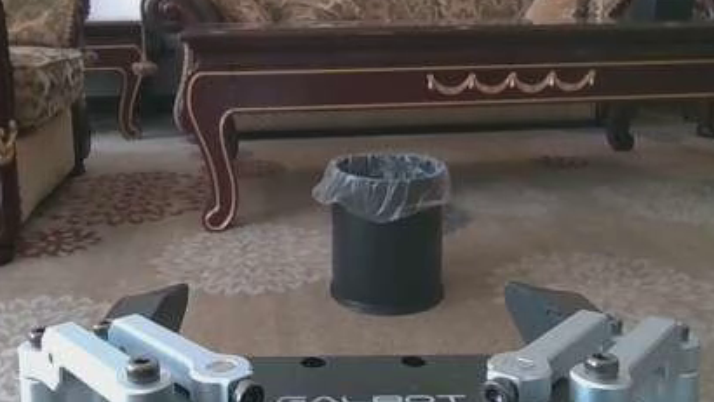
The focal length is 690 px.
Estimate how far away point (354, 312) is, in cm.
127.5
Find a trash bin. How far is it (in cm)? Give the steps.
Location: (385, 199)
Edges: (333, 234), (441, 234)
Apparent size = 441 − 333 = 108 px
True size ≈ 20.0 cm
Distance from the camera = focal length × true size ÷ apparent size = 690 × 20.0 ÷ 108 = 127.8 cm
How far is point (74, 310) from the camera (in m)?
1.297
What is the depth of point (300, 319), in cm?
125.5
